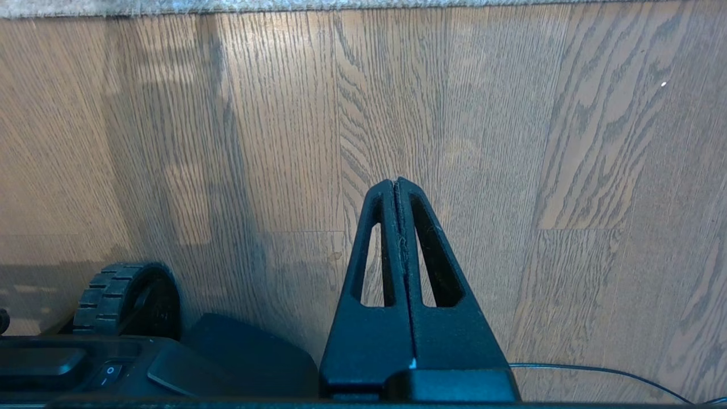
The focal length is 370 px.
farther item, the spot at (702, 356) vs the base wheel at (122, 297):
the spot at (702, 356)
the spot at (426, 171) depth estimate:
45.4 centimeters
the base wheel at (122, 297) to the spot at (582, 179) dist:
56.9 centimeters
the spot at (582, 179) vs the spot at (66, 338) nearer:
the spot at (66, 338)
the spot at (434, 36) camera range:
39.2 centimeters
the spot at (34, 238) depth from viewpoint:
51.8 centimeters
estimated 3D distance, the spot at (434, 36) to the spot at (426, 171):
15.3 centimeters
the spot at (161, 136) depth (from camera):
45.0 centimeters
